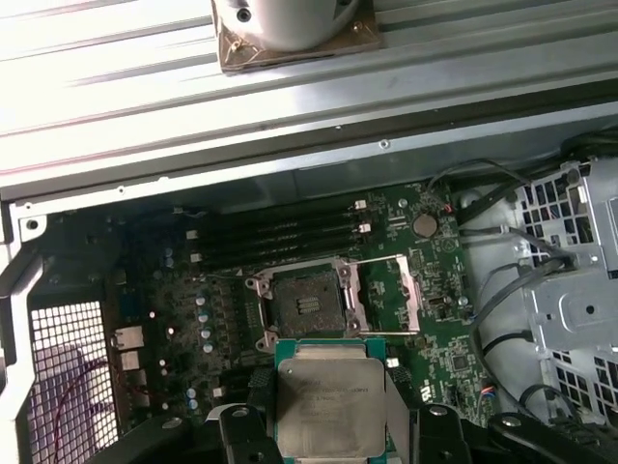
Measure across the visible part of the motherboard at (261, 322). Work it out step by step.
Actual size ~ 28.4 cm
Opposite edges: (144, 335), (471, 301)
Size in pixels = sqrt((471 - 144)**2 + (335 - 301)**2) = 329 px
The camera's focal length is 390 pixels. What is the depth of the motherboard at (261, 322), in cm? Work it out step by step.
Depth = focal length * actual size / size in pixels = 390 * 28.4 / 329 = 33.7 cm
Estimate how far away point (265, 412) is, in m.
0.121
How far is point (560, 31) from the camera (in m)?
0.360
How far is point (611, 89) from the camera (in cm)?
19.6
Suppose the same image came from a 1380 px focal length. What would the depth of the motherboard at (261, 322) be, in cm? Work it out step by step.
Depth = focal length * actual size / size in pixels = 1380 * 28.4 / 329 = 119.1 cm
